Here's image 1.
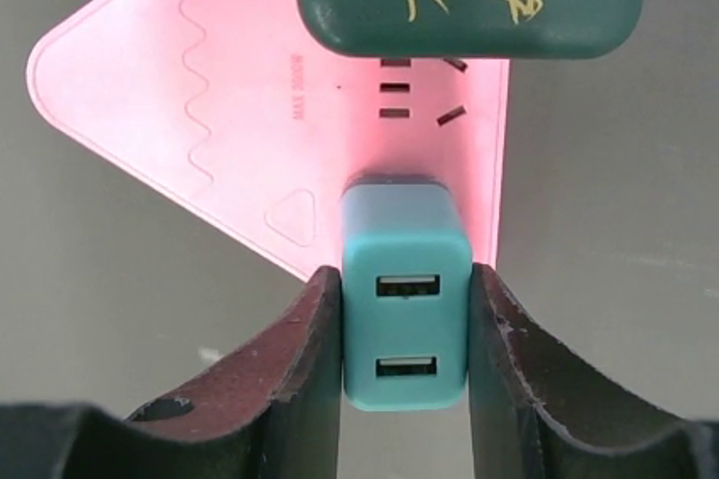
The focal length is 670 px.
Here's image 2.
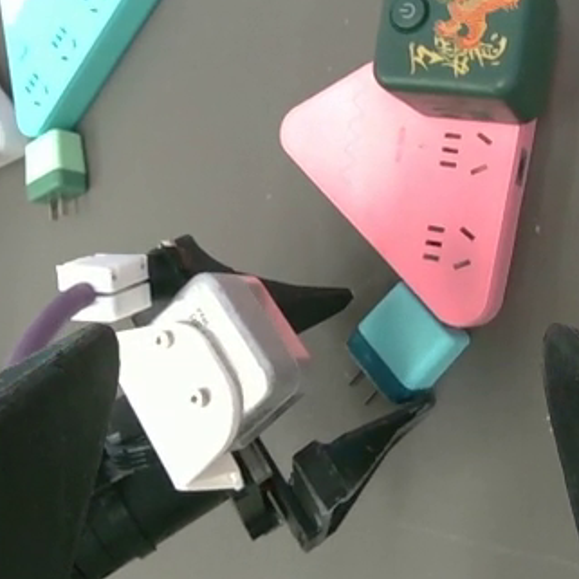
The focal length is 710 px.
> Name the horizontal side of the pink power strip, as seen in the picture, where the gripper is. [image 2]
left
